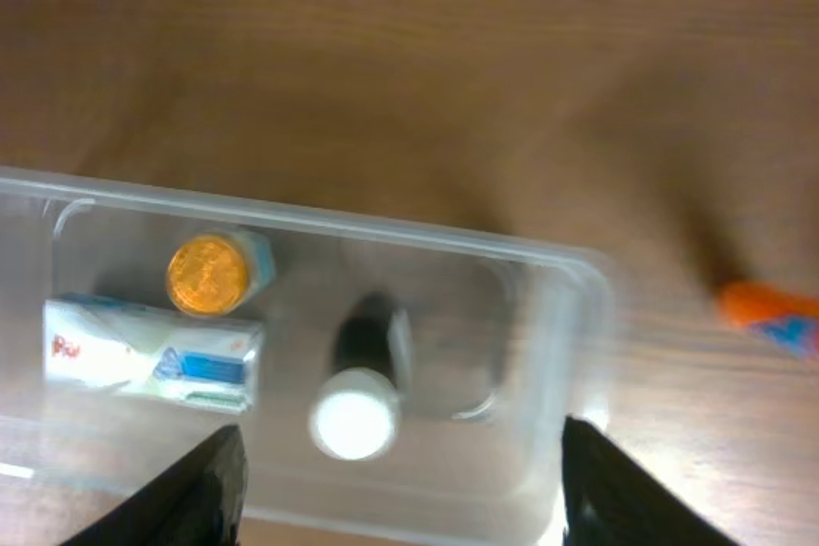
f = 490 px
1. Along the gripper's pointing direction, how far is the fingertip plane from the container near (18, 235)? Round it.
21 centimetres
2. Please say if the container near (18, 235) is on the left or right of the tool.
left
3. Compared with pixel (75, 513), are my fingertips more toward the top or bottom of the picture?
top
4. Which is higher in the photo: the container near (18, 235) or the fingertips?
the container near (18, 235)
